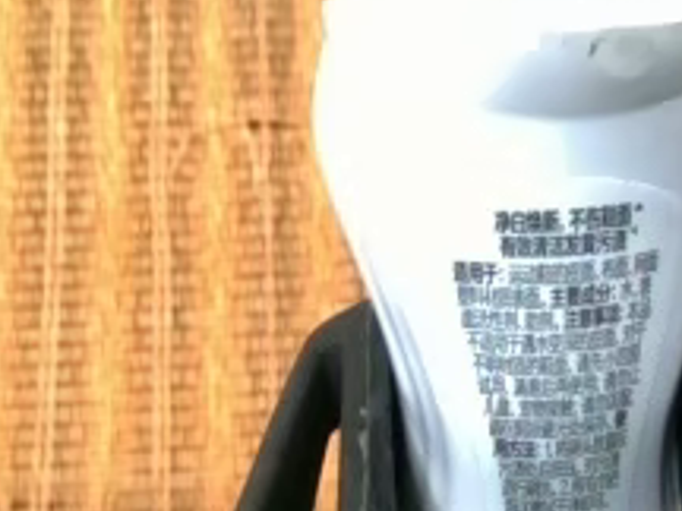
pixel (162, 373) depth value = 27.0 centimetres
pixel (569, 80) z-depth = 9.1 centimetres
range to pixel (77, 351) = 27.4 centimetres
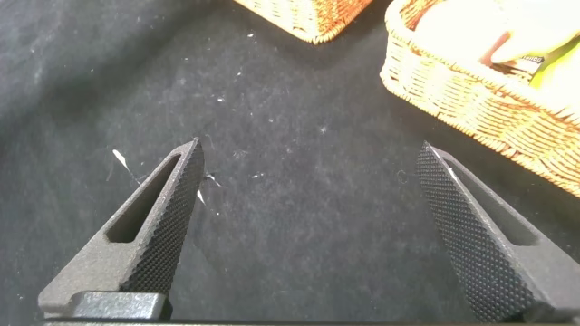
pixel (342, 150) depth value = 26.0 centimetres
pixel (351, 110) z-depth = 27.4 centimetres
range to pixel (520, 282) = 7.0 centimetres
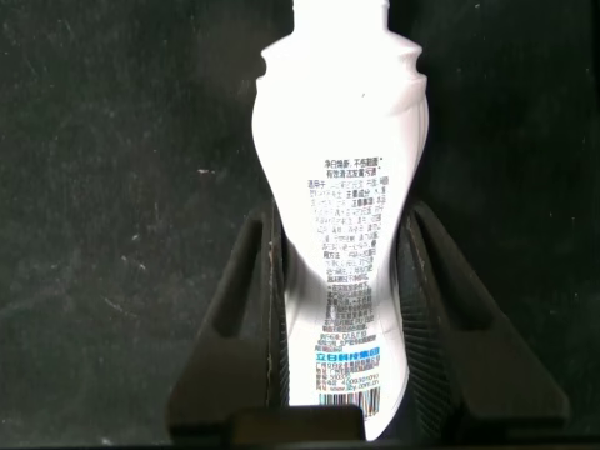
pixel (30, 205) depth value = 13.7 centimetres
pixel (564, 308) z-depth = 14.3 centimetres
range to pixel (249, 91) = 11.8 centimetres
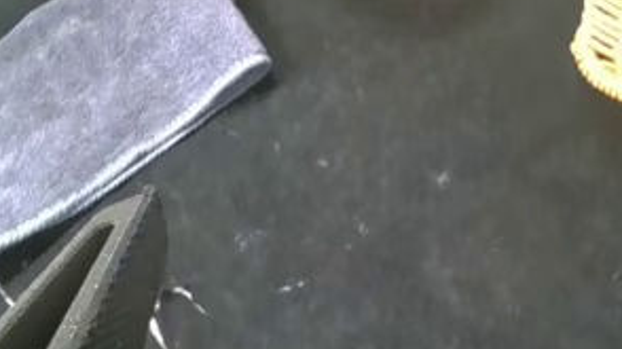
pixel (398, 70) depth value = 30.5 centimetres
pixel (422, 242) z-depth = 26.2 centimetres
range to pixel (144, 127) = 32.3 centimetres
